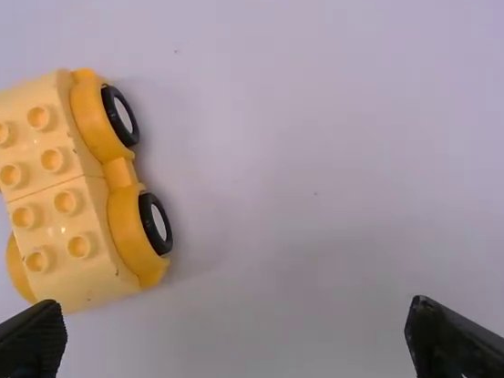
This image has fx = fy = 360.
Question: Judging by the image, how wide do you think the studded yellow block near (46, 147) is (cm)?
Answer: around 4.7 centimetres

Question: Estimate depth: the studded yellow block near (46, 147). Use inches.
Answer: around 5.0 inches

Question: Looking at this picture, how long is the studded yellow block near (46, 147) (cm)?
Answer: around 8.7 centimetres

